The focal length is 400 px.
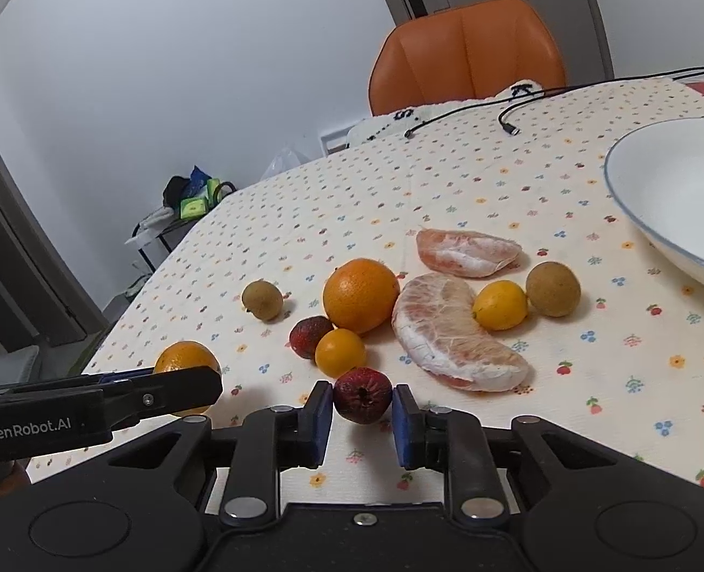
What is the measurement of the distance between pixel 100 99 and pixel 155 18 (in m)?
0.560

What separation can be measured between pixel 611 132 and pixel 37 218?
3.158 meters

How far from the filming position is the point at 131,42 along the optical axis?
1.511 metres

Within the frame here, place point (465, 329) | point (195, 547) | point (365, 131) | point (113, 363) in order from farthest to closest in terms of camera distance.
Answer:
point (365, 131)
point (113, 363)
point (465, 329)
point (195, 547)

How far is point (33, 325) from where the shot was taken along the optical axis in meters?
2.562

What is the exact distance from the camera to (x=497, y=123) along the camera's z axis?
43.1cm

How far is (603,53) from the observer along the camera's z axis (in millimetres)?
1274

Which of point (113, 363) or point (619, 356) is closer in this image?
point (619, 356)

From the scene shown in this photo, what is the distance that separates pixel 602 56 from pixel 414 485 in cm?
189.1

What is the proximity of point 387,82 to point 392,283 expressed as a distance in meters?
0.827

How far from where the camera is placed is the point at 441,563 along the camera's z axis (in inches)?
1.75

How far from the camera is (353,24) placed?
1427mm

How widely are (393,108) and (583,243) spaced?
2.591 ft

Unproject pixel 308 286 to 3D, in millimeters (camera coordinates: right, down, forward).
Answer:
(-31, 0, 292)

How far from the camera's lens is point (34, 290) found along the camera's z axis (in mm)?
2301

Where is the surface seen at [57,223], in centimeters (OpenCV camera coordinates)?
(-204.2, -44.1, 222.8)

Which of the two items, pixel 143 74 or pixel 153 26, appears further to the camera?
pixel 143 74

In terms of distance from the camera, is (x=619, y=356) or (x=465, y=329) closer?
(x=619, y=356)

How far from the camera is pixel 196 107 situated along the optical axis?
1.712m

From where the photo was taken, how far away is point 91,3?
1.364 meters

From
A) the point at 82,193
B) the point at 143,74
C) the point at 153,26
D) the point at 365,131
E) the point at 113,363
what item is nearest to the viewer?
the point at 113,363

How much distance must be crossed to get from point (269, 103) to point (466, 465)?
186.7cm

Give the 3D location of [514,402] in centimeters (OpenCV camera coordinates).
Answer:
(6.7, 4.8, 15.2)
